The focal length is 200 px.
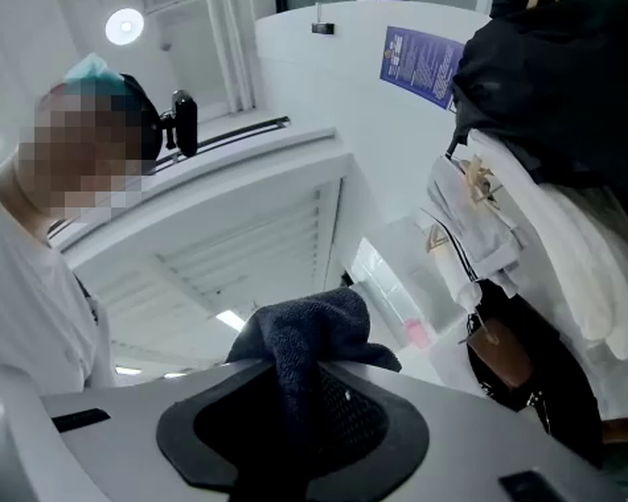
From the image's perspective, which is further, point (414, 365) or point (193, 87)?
point (193, 87)

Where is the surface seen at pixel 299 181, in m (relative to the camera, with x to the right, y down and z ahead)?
(-0.106, -0.533, 1.494)

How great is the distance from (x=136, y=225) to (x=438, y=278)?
1.94 metres

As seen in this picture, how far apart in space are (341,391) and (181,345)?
4479 millimetres

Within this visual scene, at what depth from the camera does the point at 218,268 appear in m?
2.21

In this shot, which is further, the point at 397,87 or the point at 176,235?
the point at 176,235

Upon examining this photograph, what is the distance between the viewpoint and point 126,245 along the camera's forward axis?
1082 mm

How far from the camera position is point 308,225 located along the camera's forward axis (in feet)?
7.96

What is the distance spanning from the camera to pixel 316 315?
0.10 metres

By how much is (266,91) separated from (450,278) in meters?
3.19

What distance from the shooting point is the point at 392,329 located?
1.26 m

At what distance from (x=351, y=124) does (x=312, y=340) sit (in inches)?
63.02

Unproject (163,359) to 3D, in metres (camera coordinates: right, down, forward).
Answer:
(-3.240, 2.357, 3.282)

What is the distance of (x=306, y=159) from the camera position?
1.44 m

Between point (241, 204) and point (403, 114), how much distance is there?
1176 millimetres

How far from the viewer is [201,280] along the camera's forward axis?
2215 mm

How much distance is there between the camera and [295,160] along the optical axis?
4.676 ft

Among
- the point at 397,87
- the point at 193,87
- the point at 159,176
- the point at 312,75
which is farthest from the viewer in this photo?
the point at 193,87

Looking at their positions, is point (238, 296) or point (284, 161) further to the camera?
point (238, 296)

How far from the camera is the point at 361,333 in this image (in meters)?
0.11

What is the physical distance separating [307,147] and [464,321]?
5.156 feet

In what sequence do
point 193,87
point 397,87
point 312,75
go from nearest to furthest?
point 397,87
point 312,75
point 193,87

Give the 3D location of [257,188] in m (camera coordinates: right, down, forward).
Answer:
(-0.398, -0.451, 1.357)
